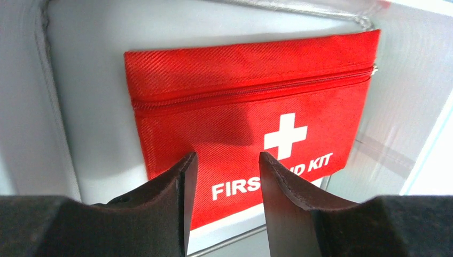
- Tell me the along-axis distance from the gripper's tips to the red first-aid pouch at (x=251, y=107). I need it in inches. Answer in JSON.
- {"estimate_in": 0.9}
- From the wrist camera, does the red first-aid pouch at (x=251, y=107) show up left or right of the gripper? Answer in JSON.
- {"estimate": "right"}
